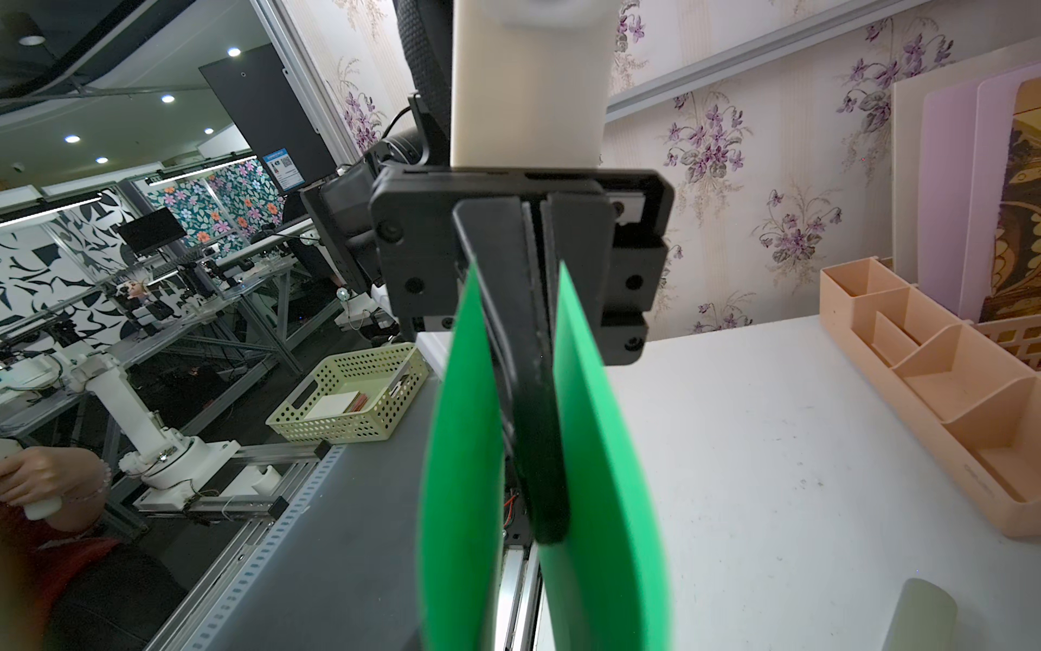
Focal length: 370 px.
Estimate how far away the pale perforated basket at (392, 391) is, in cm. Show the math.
True size ≈ 32.4 cm
Edges: (273, 413), (420, 386)
Size in pixels = √((420 − 273)² + (413 − 386)²) = 149 px
Depth = focal length × true size / size in pixels = 370 × 32.4 / 149 = 80.5 cm
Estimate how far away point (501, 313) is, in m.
0.083
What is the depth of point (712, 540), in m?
0.393
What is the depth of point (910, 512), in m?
0.353
